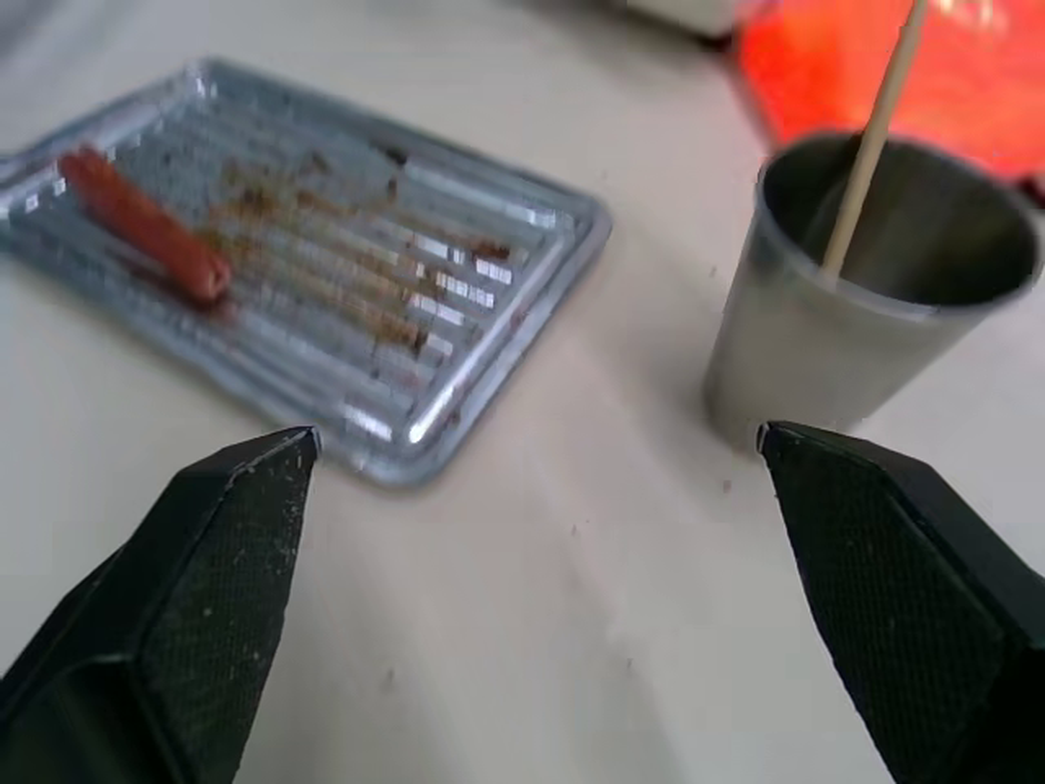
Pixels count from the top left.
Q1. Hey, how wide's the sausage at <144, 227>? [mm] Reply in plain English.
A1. To grasp the sausage at <144, 227>, the gripper must open about 17 mm.

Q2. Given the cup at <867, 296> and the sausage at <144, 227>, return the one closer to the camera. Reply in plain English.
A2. Looking at the cup at <867, 296> and the sausage at <144, 227>, the camera sits closer to the cup.

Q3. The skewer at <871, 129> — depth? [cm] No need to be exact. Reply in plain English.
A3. From where the picture was taken, the skewer at <871, 129> is about 15 cm away.

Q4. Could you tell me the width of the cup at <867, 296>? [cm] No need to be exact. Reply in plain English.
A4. The cup at <867, 296> is approximately 6 cm in width.

